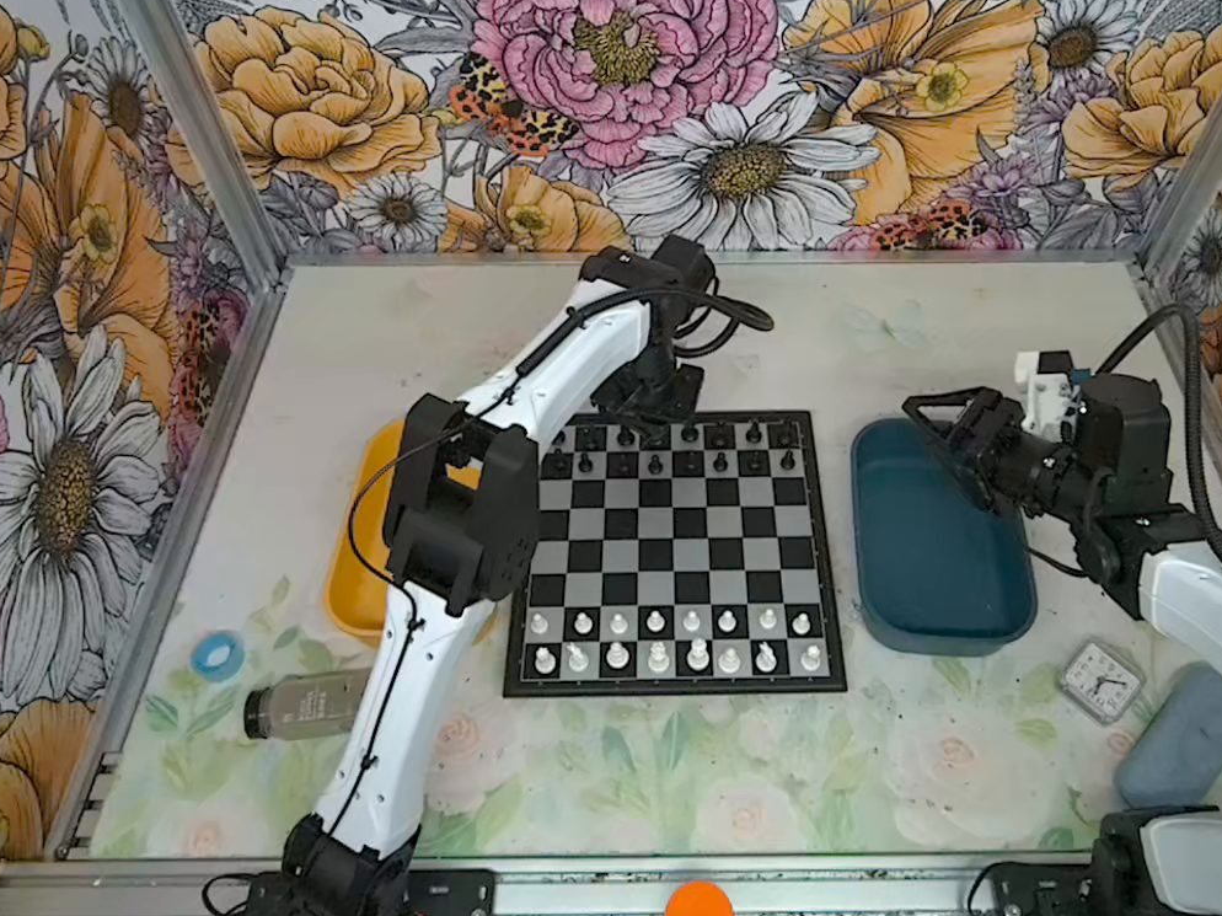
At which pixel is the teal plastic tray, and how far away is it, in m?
(943, 568), 0.932 m
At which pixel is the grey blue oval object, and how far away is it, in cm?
(1184, 746), 81.2 cm
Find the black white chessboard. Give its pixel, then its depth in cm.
(670, 552), 94.7 cm
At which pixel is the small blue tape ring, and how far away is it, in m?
(218, 655), 0.899 m
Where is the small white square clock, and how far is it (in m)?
(1098, 679), 0.863 m
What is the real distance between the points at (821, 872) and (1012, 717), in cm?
22.5
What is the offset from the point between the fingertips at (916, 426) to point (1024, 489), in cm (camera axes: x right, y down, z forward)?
6.0, 4.3, -10.9
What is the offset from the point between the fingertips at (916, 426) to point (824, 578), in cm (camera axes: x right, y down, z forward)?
-7.7, 15.6, 5.9
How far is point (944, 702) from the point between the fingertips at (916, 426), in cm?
25.9
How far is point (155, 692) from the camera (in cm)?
88.0
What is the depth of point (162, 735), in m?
0.853
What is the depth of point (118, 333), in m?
0.949
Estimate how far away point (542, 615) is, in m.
0.883
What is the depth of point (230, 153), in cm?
111.9
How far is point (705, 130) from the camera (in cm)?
111.9
